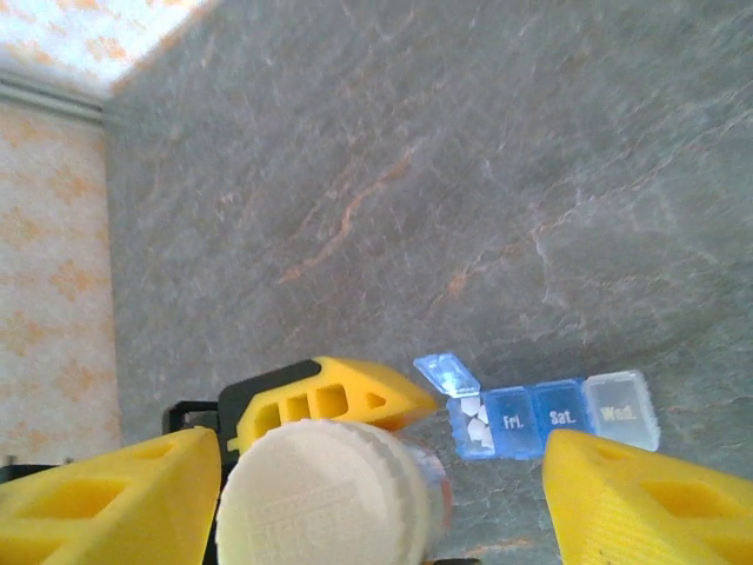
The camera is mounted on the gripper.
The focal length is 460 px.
Operator: Would shifting the gripper slightly leftward, as seen by the camera, bring it nearer to the pill organizer strip located at <535, 417>? Answer in JSON.
Robot: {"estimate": "no"}
Operator: If the gripper's shell got scuffed by the pill organizer strip located at <535, 417>, which side, right or left in the camera's view, would the scuff most likely be on? Answer in JSON.
Robot: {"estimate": "right"}
Operator: If a depth image from this camera shows near things brighter, would the pill organizer strip located at <535, 417> appear brighter than the ribbed white cap located at <319, 500>? Answer in JSON.
Robot: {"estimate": "no"}
